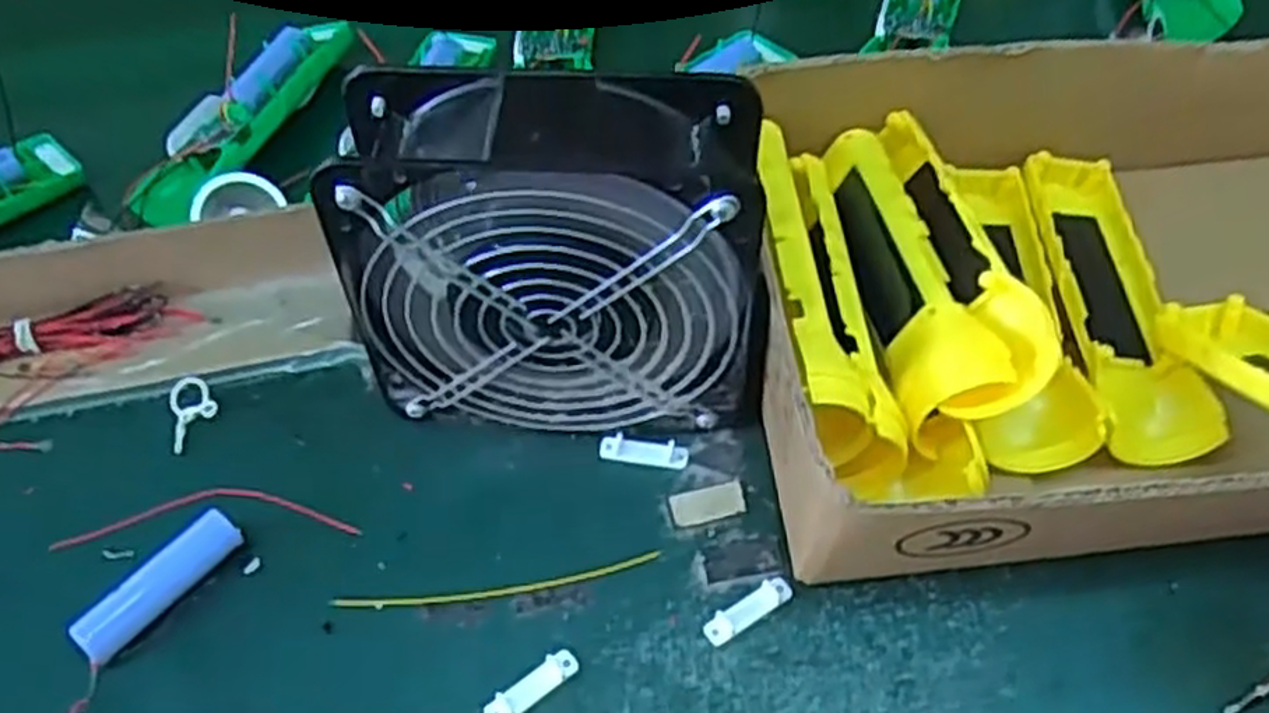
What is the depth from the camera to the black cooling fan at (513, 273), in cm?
39.5
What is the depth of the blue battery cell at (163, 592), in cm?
38.6
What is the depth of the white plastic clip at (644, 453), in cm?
42.9
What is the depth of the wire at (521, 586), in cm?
39.5
